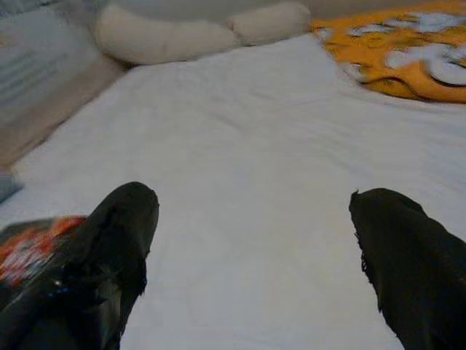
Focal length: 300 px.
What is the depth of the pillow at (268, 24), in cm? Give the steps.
Actual size ≈ 27.0 cm
Edges: (235, 33), (310, 13)
Size in pixels = √((310 − 235)² + (33 − 13)²) = 78 px
Depth = focal length × actual size / size in pixels = 300 × 27.0 / 78 = 103.8 cm
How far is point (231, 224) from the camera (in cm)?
36.1
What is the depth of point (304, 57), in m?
0.819
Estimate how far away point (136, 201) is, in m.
0.089
